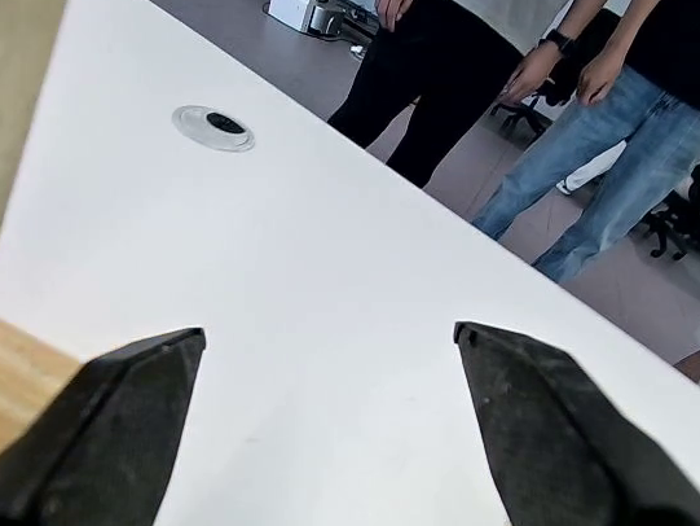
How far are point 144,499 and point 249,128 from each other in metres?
0.31

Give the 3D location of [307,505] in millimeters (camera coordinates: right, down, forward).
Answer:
(-17, 95, 148)

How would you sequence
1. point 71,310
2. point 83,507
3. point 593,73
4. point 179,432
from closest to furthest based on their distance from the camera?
point 83,507
point 179,432
point 71,310
point 593,73

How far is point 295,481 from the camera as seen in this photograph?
6.00 inches

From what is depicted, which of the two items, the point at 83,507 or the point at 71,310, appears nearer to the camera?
the point at 83,507

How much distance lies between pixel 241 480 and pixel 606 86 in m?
1.08

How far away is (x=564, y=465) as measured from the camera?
59mm

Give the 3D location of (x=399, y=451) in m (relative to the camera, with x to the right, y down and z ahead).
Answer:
(0.023, 0.088, 0.179)

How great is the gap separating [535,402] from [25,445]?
8.0cm

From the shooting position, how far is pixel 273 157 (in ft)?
1.05

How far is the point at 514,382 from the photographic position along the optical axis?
7.3cm

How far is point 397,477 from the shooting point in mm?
170

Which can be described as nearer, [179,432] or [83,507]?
[83,507]

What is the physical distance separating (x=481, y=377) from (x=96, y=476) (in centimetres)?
7.4

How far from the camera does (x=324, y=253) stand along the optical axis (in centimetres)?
25.9

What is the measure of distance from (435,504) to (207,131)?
29.2 cm

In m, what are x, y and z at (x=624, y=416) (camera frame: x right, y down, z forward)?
(0.042, 0.023, 0.059)

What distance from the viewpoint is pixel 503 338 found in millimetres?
80

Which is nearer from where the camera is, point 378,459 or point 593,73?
point 378,459

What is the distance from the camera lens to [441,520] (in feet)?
0.54

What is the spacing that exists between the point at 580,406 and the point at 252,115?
0.35m

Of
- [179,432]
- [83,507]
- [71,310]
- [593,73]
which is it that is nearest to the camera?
[83,507]

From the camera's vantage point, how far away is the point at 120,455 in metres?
0.06
